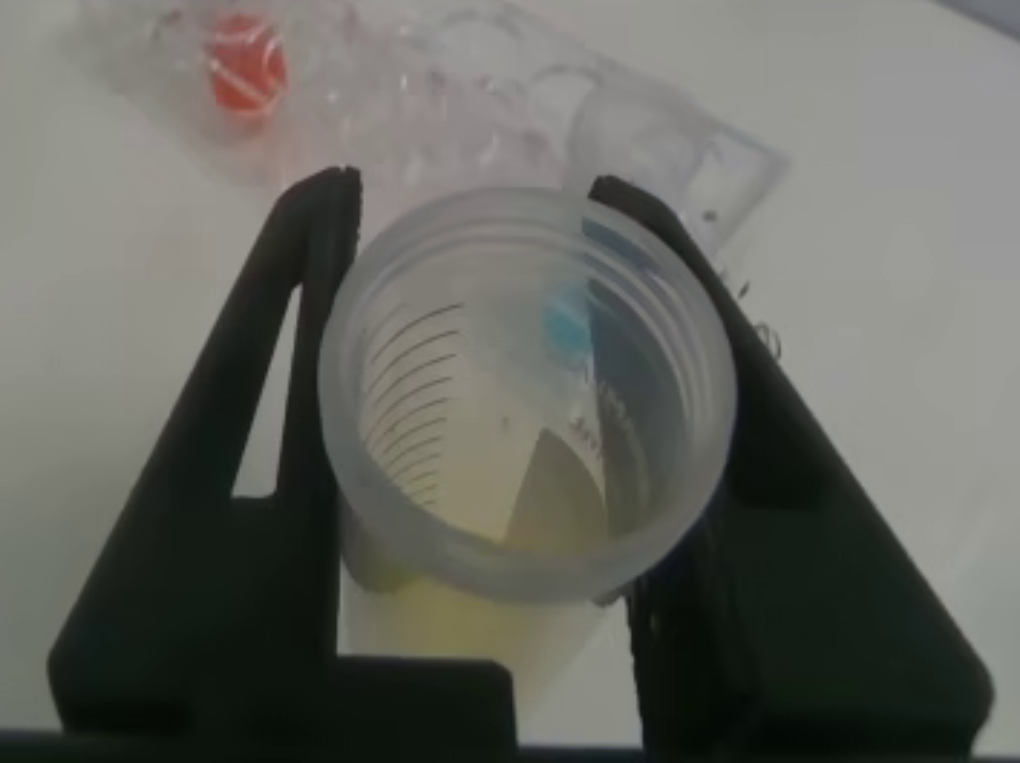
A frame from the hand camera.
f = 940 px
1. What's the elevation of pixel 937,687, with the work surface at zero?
about 8.6 inches
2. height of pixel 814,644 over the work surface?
about 8.6 inches
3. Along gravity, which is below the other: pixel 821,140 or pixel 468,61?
pixel 821,140
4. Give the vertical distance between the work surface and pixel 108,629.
about 8.7 inches
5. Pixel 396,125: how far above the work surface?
about 1.3 inches
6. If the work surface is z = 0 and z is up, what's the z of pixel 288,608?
about 8.6 inches
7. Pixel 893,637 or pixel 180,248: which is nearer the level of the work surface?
pixel 180,248
